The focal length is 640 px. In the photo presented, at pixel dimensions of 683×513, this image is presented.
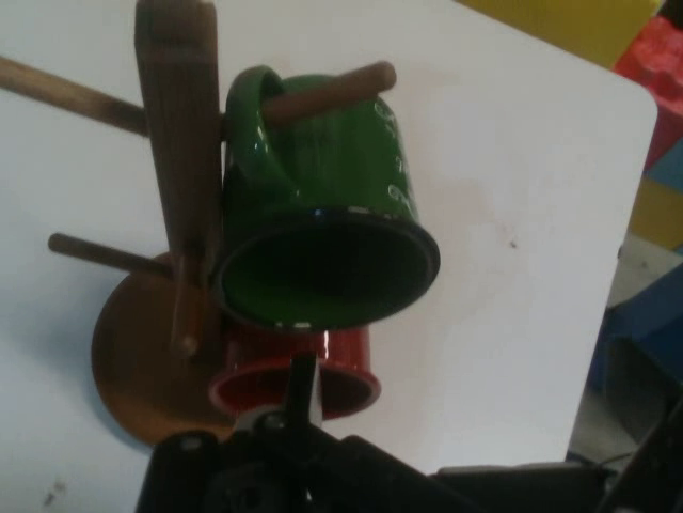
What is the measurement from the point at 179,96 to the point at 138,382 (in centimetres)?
28.0

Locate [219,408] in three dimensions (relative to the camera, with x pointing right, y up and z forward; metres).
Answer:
(-0.079, -0.098, 0.416)

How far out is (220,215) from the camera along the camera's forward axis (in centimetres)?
24.4

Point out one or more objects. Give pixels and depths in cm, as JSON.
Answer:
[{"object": "green mug", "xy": [319, 203], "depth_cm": 21.2}, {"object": "brown wooden mug tree", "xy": [176, 140], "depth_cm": 20.0}, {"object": "red mug", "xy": [350, 388], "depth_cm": 37.4}]

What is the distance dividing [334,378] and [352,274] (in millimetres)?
113

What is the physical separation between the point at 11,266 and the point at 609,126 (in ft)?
1.640

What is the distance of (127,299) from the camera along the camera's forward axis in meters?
0.439

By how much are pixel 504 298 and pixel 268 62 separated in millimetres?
277

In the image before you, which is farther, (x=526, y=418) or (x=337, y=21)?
(x=337, y=21)

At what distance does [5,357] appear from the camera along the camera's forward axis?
41.5 cm

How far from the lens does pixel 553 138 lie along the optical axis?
1.858 ft

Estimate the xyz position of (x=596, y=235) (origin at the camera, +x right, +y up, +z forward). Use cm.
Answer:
(20.7, 1.6, 53.1)

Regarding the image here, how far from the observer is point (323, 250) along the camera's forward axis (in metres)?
0.288

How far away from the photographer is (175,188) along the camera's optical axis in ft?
0.738

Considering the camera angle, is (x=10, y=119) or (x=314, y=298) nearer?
(x=314, y=298)

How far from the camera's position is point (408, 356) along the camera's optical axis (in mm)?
460

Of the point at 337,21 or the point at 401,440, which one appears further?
the point at 337,21

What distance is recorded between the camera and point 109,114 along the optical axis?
200 mm
